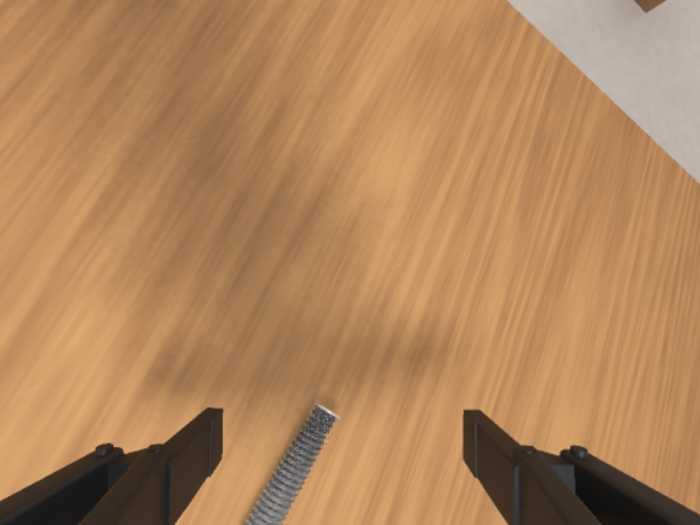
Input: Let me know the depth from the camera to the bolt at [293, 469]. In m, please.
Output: 0.233m
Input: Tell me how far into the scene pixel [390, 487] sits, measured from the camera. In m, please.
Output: 0.280m
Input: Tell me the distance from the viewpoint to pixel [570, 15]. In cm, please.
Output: 183.0cm
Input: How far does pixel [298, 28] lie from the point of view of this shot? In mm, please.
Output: 291mm
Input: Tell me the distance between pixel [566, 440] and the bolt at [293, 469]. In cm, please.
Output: 24.8cm
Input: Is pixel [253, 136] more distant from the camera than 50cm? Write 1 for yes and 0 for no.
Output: 0
